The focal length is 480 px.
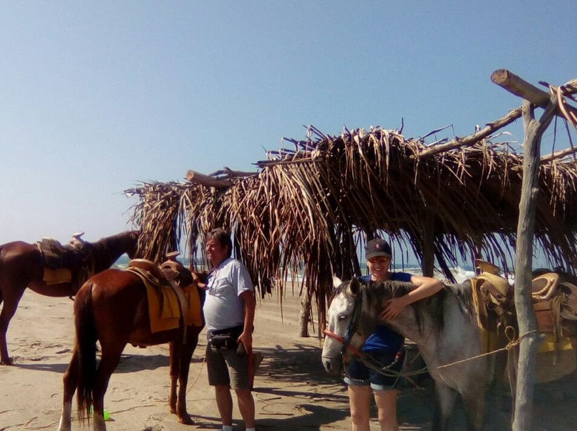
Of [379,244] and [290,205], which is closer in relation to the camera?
[379,244]

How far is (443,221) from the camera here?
5175 millimetres

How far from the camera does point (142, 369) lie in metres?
6.10

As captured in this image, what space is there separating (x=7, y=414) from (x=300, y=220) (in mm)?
3184

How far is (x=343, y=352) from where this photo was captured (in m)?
2.90

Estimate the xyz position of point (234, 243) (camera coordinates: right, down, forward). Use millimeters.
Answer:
(-595, 310, 5209)

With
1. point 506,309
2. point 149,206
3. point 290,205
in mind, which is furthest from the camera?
point 149,206

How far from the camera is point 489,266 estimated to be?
334 centimetres

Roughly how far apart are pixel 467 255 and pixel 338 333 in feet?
12.2

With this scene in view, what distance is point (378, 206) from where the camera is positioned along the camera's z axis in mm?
4729

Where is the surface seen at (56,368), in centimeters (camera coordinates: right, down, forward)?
(-298, 197, 601)

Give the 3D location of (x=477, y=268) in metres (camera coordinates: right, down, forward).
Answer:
(2.14, 0.60, 5.39)

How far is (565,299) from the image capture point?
3214 millimetres

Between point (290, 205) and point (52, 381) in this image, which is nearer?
point (290, 205)

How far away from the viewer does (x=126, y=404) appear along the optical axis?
464cm

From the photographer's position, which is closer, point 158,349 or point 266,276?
point 266,276

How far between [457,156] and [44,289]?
5.65m

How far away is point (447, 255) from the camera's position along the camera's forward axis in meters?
6.31

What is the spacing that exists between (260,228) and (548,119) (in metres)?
2.88

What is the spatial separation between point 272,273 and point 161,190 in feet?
7.81

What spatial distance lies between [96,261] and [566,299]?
573 cm

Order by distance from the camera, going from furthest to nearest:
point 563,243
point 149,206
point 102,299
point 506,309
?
point 149,206 > point 563,243 > point 102,299 > point 506,309

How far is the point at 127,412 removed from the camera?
440 cm
